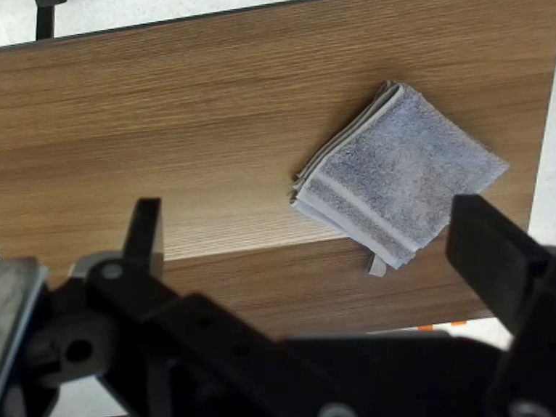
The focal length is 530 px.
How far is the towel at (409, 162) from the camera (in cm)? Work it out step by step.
Actual size ≈ 17.2 cm
Edge pixels: (340, 232), (450, 122)
Size in pixels = √((450 − 340)² + (232 − 122)²) = 156 px
Depth = focal length × actual size / size in pixels = 530 × 17.2 / 156 = 58.4 cm
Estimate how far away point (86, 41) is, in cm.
52.9
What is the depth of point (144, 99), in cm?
55.7
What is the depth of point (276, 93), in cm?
56.3
